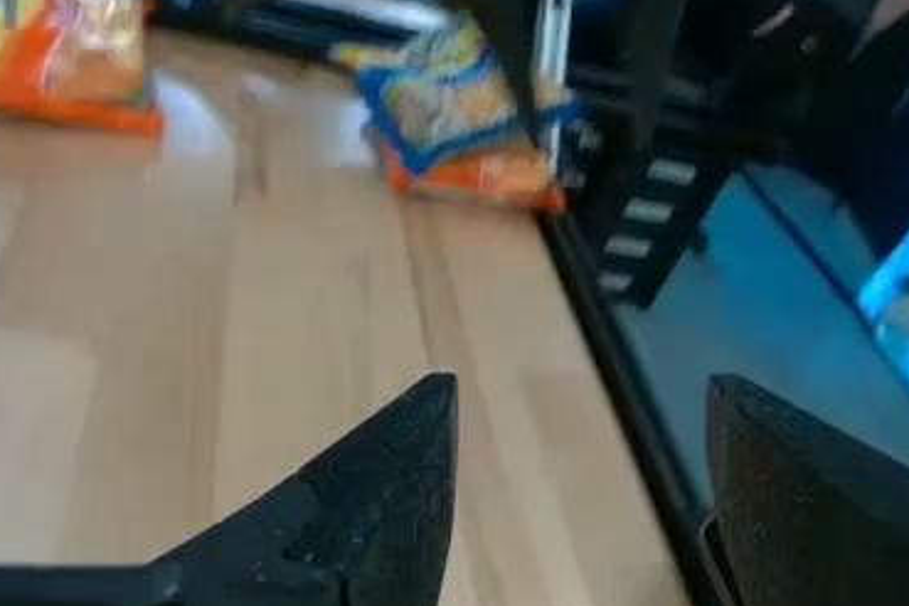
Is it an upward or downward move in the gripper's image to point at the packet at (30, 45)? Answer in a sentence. It has to go up to point at the packet at (30, 45).
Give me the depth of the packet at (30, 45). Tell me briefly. Looks like 41.6 centimetres.
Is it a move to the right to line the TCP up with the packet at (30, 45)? no
